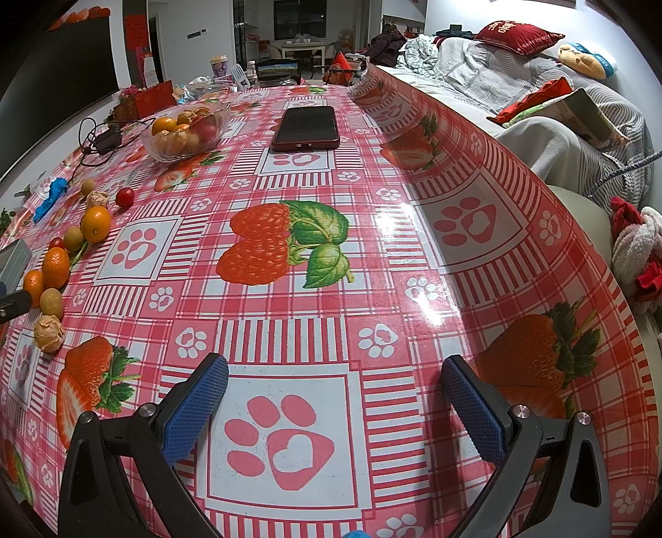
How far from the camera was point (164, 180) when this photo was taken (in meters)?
0.217

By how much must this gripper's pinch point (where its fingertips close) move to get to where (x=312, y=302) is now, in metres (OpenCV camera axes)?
(-0.012, -0.026, 0.003)

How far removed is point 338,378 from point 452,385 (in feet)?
0.166

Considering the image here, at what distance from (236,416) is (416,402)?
80 millimetres

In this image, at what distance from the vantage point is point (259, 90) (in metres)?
0.463

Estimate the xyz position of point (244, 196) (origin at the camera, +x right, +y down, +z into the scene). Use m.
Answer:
(-0.072, -0.070, 0.191)

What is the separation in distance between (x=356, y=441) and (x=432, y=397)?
3.9 centimetres

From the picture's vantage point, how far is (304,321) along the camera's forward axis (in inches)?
4.96

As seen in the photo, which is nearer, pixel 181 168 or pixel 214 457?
pixel 214 457

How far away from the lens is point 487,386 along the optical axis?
0.076 m

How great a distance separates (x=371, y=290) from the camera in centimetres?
13.8

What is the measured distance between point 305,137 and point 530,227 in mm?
231

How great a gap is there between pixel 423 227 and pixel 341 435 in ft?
0.461

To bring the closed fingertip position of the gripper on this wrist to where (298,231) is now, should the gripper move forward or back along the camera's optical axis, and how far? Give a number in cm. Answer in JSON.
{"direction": "forward", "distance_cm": 3.6}

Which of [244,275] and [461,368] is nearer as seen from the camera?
[461,368]

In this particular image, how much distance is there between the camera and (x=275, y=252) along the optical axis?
6.06 inches

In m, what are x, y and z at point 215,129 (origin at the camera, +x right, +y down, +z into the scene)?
(-0.137, -0.179, 0.236)

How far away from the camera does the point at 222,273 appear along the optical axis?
14.4 centimetres

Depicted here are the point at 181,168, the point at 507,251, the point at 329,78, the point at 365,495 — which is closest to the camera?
the point at 365,495

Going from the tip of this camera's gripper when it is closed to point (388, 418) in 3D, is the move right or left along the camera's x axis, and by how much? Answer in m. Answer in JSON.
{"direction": "right", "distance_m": 0.022}

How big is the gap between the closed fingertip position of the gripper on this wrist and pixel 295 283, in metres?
0.044

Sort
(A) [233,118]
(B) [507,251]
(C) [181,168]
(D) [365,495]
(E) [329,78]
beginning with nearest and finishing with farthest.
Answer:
(D) [365,495]
(B) [507,251]
(C) [181,168]
(A) [233,118]
(E) [329,78]

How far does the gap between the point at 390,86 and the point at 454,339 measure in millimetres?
399

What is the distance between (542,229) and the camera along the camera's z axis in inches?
4.06

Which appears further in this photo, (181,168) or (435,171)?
(181,168)

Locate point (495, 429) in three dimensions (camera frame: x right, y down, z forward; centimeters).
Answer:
(5.0, 4.6, 5.8)

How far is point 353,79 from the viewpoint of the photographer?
5.910ft
